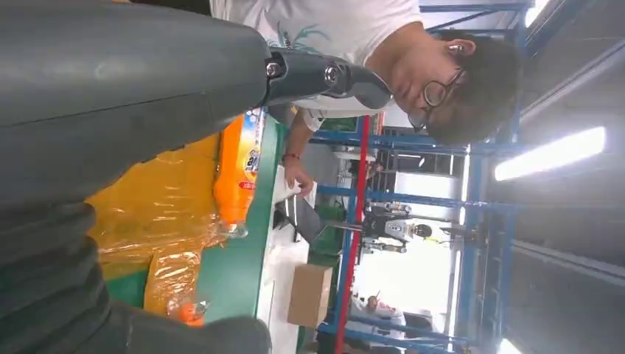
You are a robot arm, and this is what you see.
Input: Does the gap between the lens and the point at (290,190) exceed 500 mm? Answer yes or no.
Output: Yes.
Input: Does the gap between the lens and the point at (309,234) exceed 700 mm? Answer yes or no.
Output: Yes.
